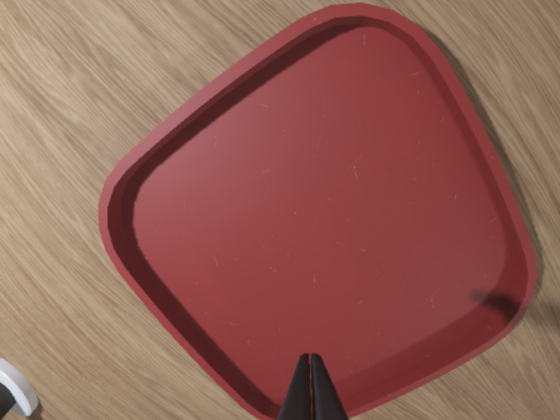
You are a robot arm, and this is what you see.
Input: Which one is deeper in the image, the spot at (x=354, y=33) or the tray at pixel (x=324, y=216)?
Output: Between the spot at (x=354, y=33) and the tray at pixel (x=324, y=216), the one that lies farther from the camera is the tray at pixel (x=324, y=216).
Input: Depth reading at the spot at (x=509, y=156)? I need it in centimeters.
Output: From the viewpoint of this photo, the spot at (x=509, y=156) is 19.7 cm away.
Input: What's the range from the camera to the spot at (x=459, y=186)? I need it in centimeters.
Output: The spot at (x=459, y=186) is at a depth of 20.4 cm.
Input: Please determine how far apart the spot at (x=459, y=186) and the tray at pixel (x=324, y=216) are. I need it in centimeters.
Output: The distance of the spot at (x=459, y=186) from the tray at pixel (x=324, y=216) is about 9.1 cm.
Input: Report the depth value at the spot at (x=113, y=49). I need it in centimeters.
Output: The distance from the camera to the spot at (x=113, y=49) is 20.4 cm.
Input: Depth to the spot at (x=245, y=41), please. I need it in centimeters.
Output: The depth of the spot at (x=245, y=41) is 19.7 cm.
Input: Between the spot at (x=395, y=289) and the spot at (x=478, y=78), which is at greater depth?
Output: Between the spot at (x=395, y=289) and the spot at (x=478, y=78), the object deeper in the scene is the spot at (x=395, y=289).
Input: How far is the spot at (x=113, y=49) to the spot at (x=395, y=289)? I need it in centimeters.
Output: The direct distance between the spot at (x=113, y=49) and the spot at (x=395, y=289) works out to 25.8 cm.
